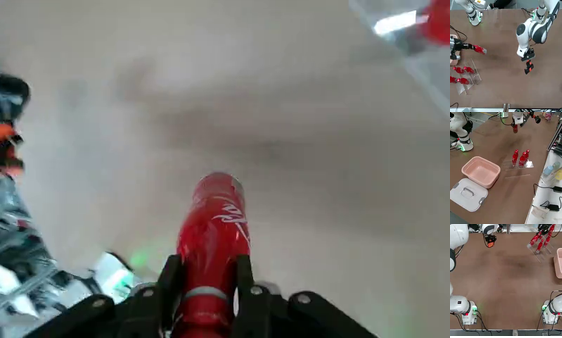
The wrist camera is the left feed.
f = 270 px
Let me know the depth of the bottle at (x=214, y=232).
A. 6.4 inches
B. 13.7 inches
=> A
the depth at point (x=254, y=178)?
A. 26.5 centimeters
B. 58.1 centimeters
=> B
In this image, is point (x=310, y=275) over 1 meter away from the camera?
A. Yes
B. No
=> B
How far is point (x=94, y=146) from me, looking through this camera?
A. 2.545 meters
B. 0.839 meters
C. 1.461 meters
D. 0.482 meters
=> B
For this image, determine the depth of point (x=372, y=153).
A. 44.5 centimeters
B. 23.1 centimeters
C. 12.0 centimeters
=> A
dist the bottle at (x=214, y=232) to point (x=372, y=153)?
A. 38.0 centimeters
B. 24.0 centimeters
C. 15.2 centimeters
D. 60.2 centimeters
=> A
